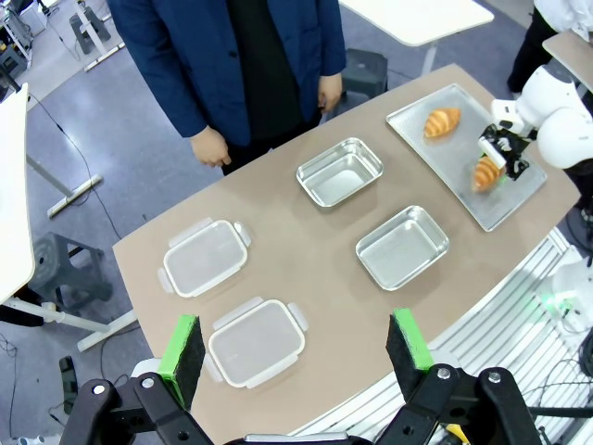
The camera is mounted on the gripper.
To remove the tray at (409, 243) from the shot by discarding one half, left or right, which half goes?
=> right
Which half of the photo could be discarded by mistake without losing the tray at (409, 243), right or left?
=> left
